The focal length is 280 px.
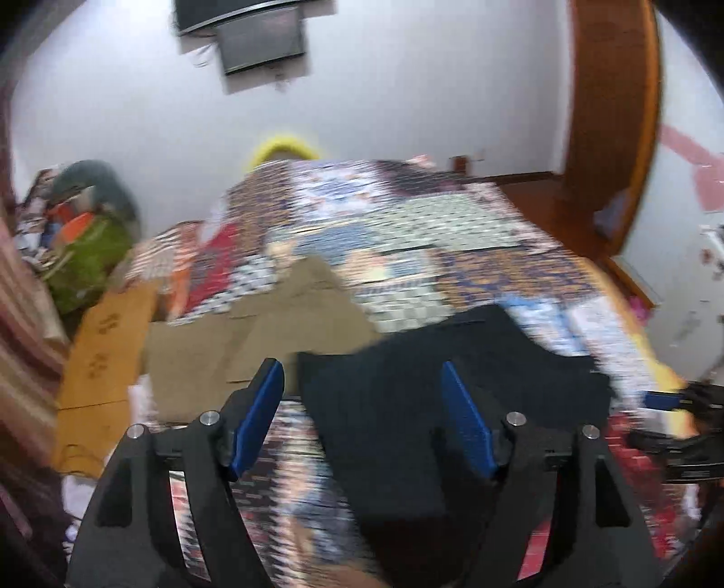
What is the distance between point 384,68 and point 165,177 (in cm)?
129.5

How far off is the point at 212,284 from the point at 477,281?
0.461m

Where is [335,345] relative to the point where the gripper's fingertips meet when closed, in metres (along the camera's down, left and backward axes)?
(0.023, 0.031, -0.164)

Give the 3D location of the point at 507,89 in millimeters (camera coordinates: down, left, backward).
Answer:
(-1339, -949, -1297)

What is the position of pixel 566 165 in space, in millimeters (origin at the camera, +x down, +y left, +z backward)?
(-1021, -1634, -1632)

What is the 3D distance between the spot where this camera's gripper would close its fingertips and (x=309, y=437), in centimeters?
15.6

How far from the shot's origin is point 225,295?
44.4cm

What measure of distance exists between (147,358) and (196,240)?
57.7 cm

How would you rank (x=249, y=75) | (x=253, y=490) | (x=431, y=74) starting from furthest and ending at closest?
(x=431, y=74)
(x=249, y=75)
(x=253, y=490)

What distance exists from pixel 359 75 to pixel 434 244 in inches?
48.82

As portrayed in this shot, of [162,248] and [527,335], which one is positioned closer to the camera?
[527,335]

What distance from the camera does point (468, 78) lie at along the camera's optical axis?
1.215 meters

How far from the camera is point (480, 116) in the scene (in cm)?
141.5

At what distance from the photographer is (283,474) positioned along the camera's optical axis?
0.683 ft

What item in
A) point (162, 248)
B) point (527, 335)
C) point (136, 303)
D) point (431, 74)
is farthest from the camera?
point (431, 74)

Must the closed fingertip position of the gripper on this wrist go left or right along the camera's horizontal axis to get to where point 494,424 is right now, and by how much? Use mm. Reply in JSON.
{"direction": "right", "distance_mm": 39}

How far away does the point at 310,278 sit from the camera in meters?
0.373

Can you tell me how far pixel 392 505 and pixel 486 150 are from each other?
2.019 m

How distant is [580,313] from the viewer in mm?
317

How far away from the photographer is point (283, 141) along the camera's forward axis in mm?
1244

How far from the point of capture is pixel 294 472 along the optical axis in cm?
20.8

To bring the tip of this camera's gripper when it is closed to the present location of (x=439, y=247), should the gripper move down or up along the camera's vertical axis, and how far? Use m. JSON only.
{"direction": "up", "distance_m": 0.104}

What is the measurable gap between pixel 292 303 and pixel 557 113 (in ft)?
8.044

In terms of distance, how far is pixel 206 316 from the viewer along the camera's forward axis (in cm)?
41.7

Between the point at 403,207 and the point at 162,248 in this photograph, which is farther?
the point at 162,248

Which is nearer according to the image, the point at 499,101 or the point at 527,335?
the point at 527,335

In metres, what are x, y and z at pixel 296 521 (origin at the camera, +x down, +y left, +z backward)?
(0.191, 0.056, -0.168)
